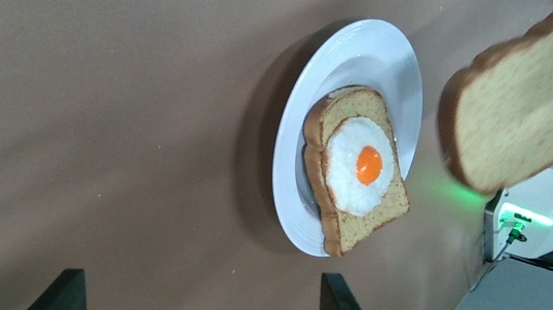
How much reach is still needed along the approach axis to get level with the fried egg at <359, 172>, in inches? Approx. 7 inches
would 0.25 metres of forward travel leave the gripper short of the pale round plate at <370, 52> No
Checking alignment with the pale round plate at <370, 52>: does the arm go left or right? Right
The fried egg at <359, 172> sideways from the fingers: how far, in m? 0.13 metres to the right
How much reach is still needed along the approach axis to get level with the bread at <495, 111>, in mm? Approx. 140 millimetres
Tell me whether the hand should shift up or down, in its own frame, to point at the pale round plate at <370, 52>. Up
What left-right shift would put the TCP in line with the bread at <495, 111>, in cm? 21 centimetres to the right
